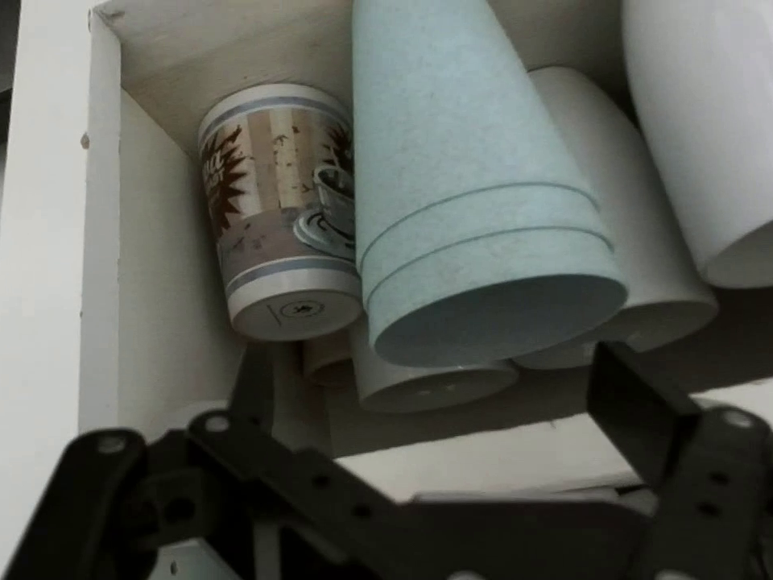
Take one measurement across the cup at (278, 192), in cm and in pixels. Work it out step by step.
Actual size ≈ 13.6 cm
Endpoints: (270, 84), (291, 340)
Size in the image = √((291 - 270)² + (340 - 84)²) = 257 px
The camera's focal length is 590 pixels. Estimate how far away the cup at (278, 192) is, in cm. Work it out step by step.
Distance = focal length · actual size / size in the image = 590 · 13.6 / 257 = 31.2 cm
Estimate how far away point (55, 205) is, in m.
0.218
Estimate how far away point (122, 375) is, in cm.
22.5
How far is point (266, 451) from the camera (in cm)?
10.2
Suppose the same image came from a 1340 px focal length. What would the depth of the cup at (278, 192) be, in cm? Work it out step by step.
Distance = focal length · actual size / size in the image = 1340 · 13.6 / 257 = 70.9 cm
